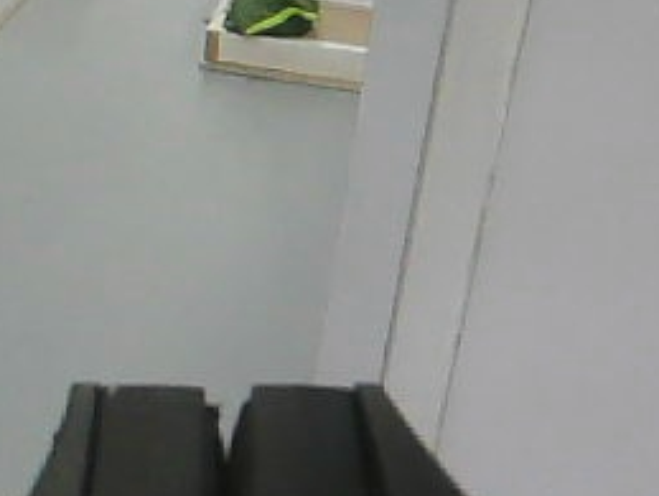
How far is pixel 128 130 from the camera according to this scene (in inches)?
98.28

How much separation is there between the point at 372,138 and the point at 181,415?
17.04 inches

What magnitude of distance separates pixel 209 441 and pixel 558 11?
442 mm

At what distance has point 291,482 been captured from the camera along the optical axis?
4.26 inches

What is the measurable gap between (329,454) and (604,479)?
0.55 meters

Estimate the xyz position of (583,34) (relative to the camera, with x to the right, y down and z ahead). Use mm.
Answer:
(106, -90, 532)

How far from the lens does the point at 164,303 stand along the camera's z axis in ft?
6.50

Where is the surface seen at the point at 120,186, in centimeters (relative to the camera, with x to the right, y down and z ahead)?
(-38.6, -11.1, 229.5)

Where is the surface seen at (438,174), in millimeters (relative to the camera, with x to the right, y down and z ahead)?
(48, -33, 561)

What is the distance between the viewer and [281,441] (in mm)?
112

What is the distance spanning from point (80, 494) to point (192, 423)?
1.5cm

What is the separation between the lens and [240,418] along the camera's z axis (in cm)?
11.9

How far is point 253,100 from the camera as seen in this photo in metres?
2.71

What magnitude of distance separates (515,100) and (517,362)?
0.13m

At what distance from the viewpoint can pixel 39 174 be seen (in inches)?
90.14

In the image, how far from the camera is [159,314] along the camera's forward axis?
1.95 m

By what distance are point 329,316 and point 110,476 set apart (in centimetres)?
47.8

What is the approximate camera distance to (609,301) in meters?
0.59
